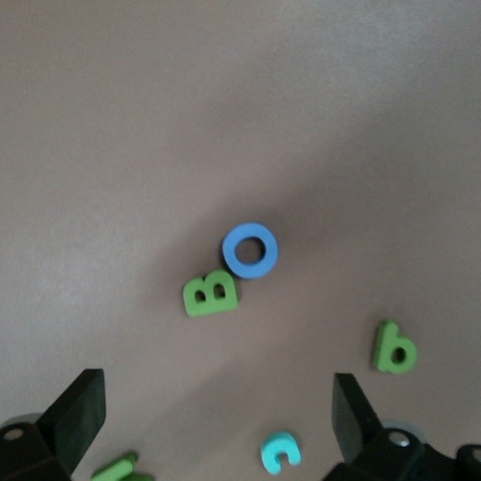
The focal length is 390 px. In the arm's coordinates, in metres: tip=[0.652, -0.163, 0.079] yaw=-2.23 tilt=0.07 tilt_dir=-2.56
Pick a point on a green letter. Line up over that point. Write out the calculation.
Green letter: at (201, 298)
Spot straight below the gripper: (218, 329)
Gap right in the image ~ -0.009 m
Gap up in the image ~ 0.022 m
Image right, in the arm's axes = (cos(yaw), sin(yaw)) = (cos(-2.23), sin(-2.23)) = (-0.612, -0.790)
Image up, in the arm's axes = (-sin(yaw), cos(yaw)) = (0.790, -0.612)
Move = gap right * image right + gap up * image up = -0.009 * (-0.612, -0.790) + 0.022 * (0.790, -0.612) = (0.023, -0.006) m
New position = tip + move = (0.652, -0.163) + (0.023, -0.006) = (0.675, -0.169) m
Length of the move = sqrt(0.023**2 + (-0.006)**2) = 0.024 m
Already lined up (within 0.02 m)? 0.024 >= 0.02, so no
